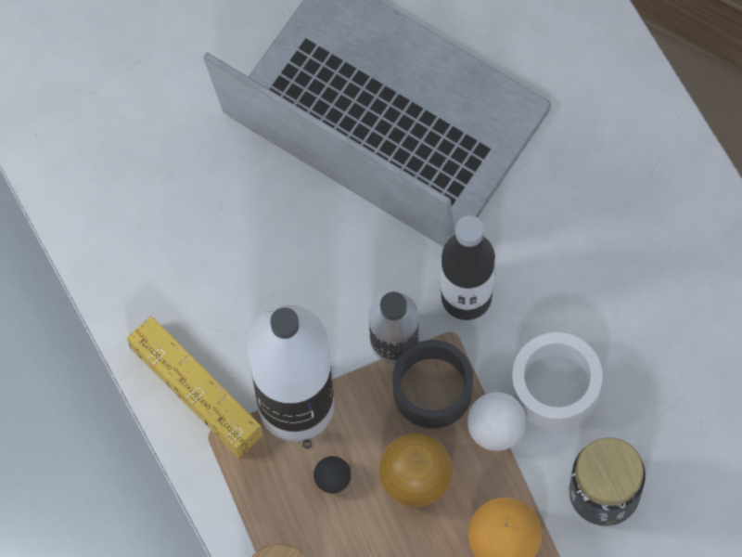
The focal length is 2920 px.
the ball at pixel <496, 421> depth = 3.29 m.
depth of the bottle at pixel <467, 271> = 3.25 m.
range delta point <47, 527> minus point <687, 399> = 0.59 m.
point <437, 495> z distance from camera = 3.28 m.
